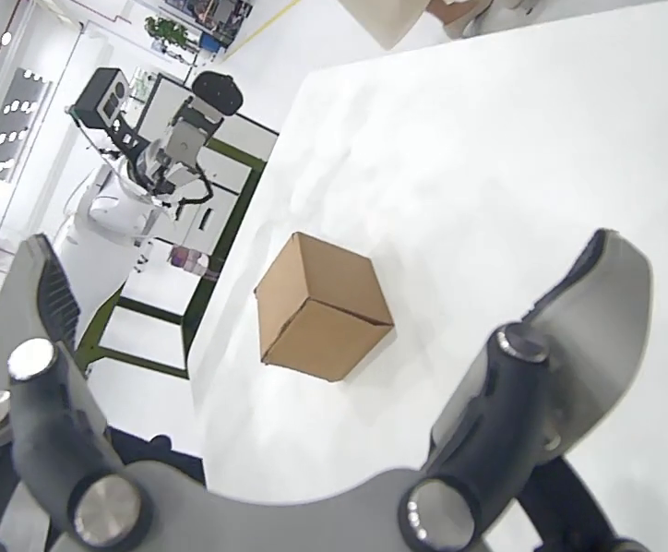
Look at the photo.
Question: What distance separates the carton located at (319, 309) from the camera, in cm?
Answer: around 35.3 cm

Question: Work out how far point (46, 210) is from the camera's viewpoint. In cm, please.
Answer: around 580.9 cm

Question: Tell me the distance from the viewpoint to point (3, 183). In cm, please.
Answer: around 566.7 cm

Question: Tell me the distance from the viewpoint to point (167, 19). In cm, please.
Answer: around 483.8 cm

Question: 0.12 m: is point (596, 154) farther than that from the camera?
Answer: yes

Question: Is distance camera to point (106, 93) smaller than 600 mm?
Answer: yes

